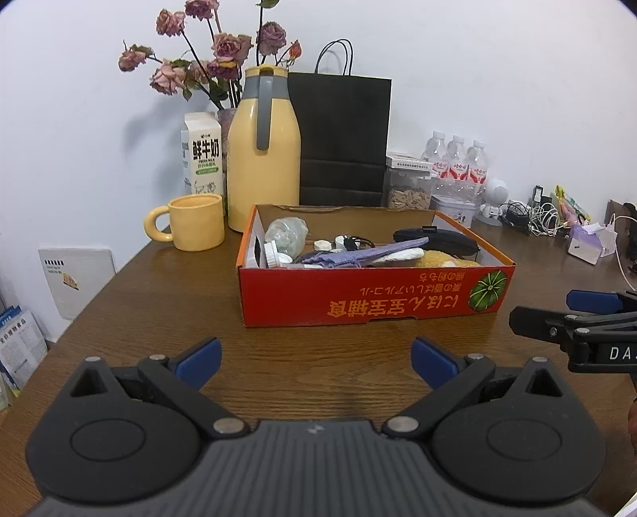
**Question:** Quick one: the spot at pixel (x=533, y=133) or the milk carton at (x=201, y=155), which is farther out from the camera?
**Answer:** That would be the spot at pixel (x=533, y=133).

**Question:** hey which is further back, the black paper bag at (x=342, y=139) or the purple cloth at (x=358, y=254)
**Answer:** It would be the black paper bag.

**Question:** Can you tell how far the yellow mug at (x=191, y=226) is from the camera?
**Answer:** Roughly 0.443 meters.

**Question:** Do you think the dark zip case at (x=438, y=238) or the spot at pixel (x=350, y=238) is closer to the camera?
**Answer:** The dark zip case at (x=438, y=238) is closer.

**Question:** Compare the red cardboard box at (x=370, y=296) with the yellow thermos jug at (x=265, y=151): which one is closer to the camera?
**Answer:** The red cardboard box is closest.

